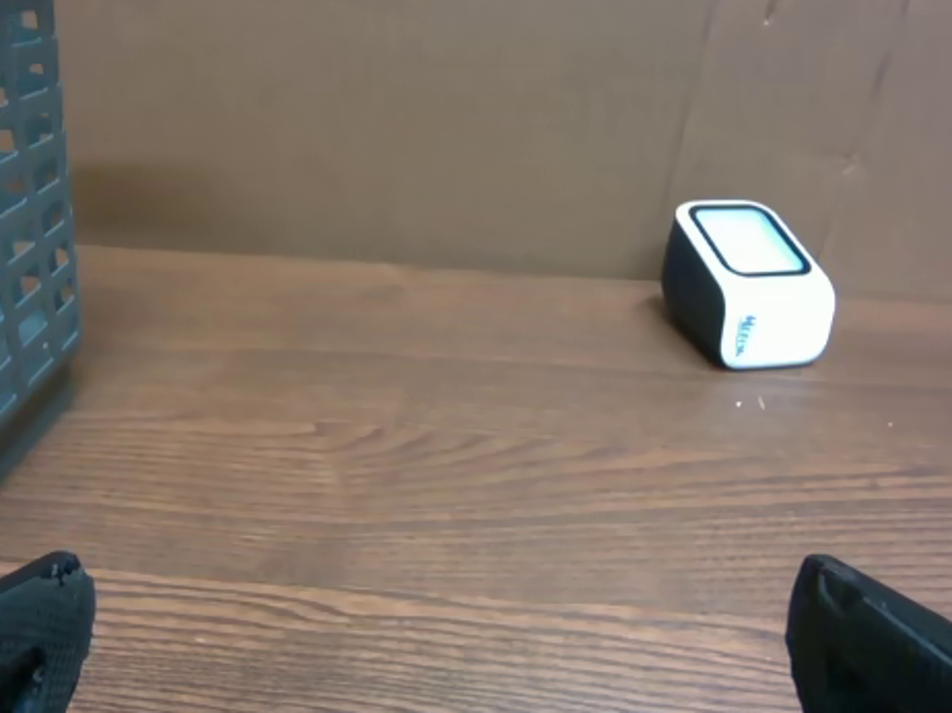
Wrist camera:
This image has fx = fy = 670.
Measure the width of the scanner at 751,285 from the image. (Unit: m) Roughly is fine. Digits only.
0.12
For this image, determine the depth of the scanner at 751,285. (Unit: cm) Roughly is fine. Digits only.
46
